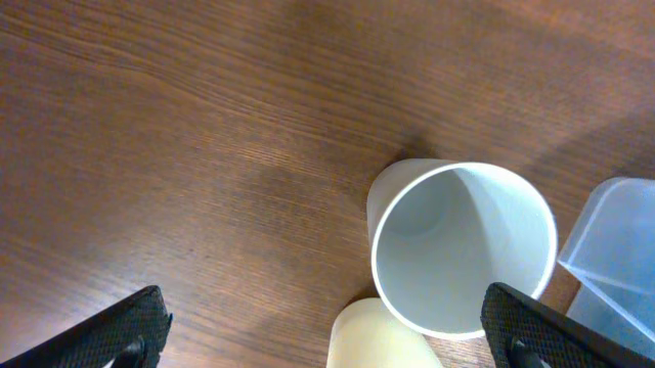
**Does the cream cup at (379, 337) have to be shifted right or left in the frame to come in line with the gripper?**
left

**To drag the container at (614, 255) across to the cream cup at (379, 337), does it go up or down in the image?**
down

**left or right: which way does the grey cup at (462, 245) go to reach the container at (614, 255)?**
right

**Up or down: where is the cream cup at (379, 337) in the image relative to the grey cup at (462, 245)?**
down

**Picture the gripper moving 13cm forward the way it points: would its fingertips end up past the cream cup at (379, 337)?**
Yes.

